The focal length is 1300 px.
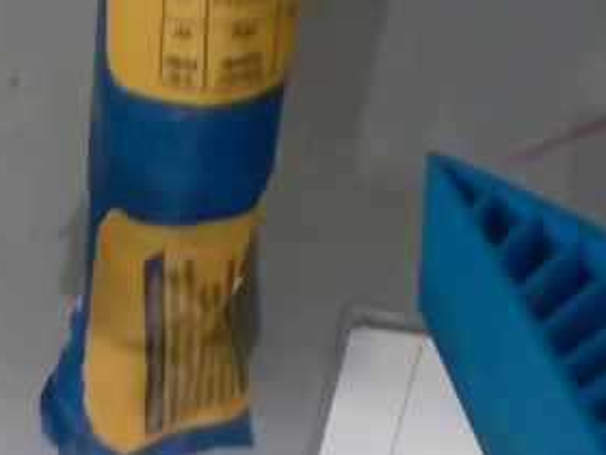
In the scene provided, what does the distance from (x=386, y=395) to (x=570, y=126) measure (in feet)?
0.22

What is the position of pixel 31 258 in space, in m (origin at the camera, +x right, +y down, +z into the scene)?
(-0.053, 0.006, 0.252)

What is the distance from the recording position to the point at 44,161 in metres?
0.24

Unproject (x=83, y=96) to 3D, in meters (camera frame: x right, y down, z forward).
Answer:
(-0.040, -0.024, 0.237)

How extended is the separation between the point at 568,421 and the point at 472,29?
0.13 meters

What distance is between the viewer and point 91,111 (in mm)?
228

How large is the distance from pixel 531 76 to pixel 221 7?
0.07 metres

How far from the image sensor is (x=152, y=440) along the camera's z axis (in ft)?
0.78

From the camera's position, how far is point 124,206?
0.22 m

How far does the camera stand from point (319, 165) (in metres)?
0.25

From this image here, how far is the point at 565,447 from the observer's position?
0.382 ft

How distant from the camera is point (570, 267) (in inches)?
5.10

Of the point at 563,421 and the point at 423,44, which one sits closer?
the point at 563,421

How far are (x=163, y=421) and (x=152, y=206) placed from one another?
0.144 ft

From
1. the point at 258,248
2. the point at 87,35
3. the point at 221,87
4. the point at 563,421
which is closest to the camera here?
the point at 563,421

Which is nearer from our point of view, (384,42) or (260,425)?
(384,42)

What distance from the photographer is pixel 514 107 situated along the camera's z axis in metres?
0.24

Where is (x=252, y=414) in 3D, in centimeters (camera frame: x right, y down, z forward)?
(-1.1, 3.8, 27.1)

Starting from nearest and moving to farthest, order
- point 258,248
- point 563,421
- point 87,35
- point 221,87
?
point 563,421
point 221,87
point 87,35
point 258,248

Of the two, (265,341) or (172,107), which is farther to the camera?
(265,341)

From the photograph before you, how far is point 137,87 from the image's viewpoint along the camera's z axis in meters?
0.21

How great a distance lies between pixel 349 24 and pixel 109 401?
3.15 inches

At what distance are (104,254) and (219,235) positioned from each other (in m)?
0.02
